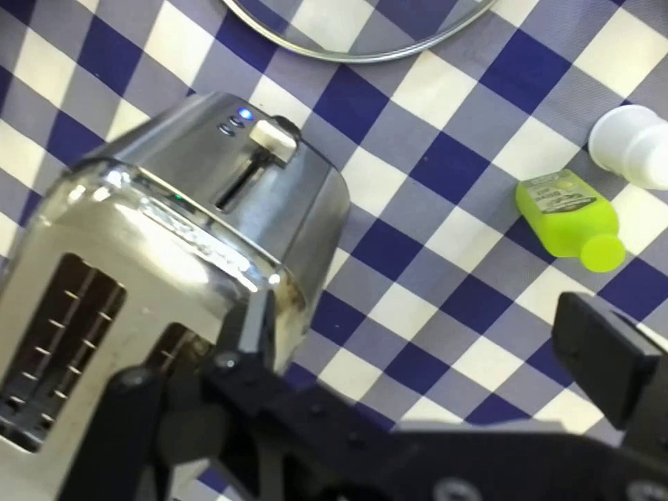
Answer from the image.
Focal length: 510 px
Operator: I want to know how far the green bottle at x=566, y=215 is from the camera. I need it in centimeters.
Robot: around 29.9 centimeters
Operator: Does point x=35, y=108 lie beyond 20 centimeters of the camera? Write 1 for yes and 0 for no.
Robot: 1
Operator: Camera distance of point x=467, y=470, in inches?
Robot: around 3.4 inches
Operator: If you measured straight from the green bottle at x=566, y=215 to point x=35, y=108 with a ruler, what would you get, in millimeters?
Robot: around 403 millimeters
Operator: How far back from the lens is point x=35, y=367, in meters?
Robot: around 0.297 meters
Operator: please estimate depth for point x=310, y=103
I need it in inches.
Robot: around 14.9 inches
